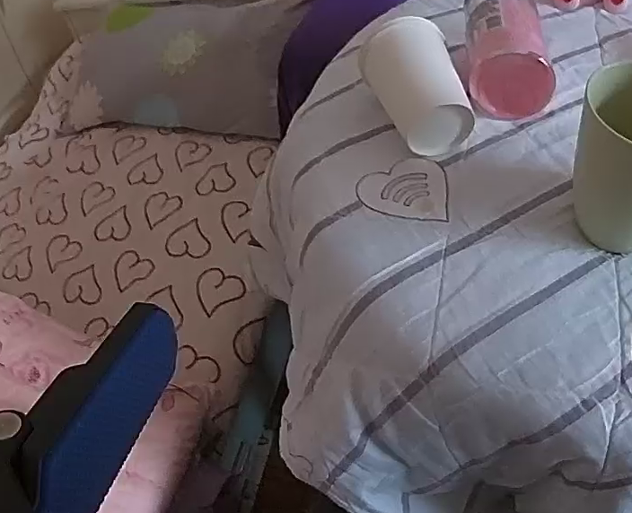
Pick the farther one: the spot at (504, 321) or the pink bottle at (508, 61).
pink bottle
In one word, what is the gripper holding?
Nothing
What is the distance between the camera and the white cup at (418, 85) (cm)? Digits only.
36.7
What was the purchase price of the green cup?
The photo does not show what the green cup cost.
does point (10, 117) sit closer to the lens than point (498, 33) does
Yes or no?
no
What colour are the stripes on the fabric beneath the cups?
Greyish purple
Point (621, 150) — depth (cm)? Digits only.
24.2
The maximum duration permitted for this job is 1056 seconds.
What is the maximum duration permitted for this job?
The maximum duration permitted for this job is 1056 seconds.
